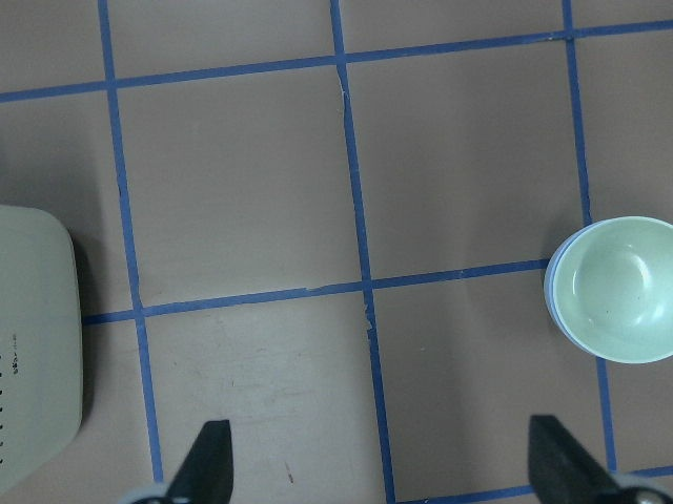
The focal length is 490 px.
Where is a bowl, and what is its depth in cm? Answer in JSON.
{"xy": [608, 277], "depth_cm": 51.4}
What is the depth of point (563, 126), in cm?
51.9
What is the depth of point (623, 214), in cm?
52.4
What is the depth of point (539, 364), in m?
0.52
